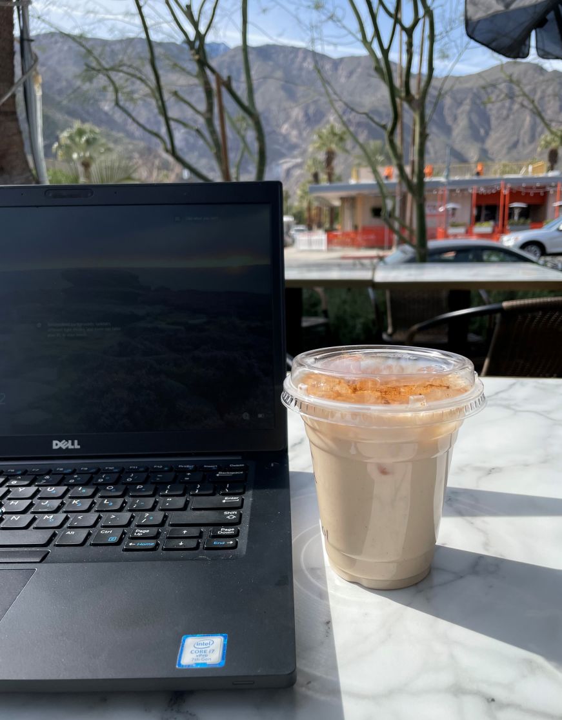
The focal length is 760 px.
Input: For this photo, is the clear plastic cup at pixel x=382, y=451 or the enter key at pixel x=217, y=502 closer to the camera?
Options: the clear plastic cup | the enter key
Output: the clear plastic cup
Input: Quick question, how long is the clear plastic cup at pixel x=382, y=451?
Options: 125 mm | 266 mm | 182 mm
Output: 125 mm
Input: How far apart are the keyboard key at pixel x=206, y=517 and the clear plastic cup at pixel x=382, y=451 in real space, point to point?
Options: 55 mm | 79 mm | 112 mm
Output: 112 mm
